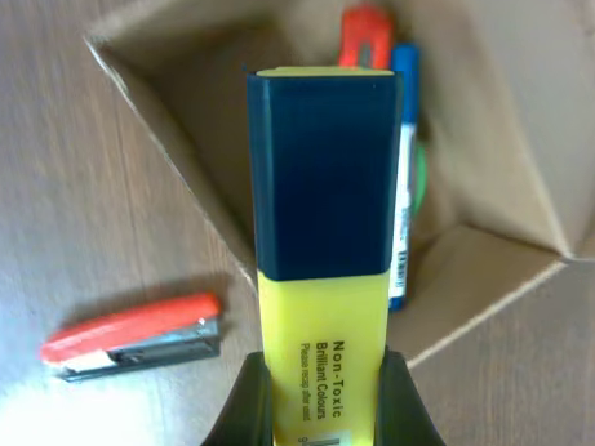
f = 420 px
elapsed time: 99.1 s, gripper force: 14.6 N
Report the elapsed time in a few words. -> 99.1 s
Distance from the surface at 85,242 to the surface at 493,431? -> Close to 0.344 meters.
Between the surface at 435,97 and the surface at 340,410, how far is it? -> roughly 0.202 meters
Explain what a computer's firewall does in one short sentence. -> A firewall monitors network traffic and blocks connections that its rules don't allow.
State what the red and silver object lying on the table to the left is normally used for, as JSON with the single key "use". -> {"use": "fastening sheets of paper together"}
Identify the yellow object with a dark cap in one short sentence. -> It is a highlighter pen.
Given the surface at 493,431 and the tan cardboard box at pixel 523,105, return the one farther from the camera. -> I'd go with the surface at 493,431.
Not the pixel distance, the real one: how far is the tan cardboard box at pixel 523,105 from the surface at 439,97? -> Roughly 0.048 meters in a straight line.
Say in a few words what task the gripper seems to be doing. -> Putting stationery into a box
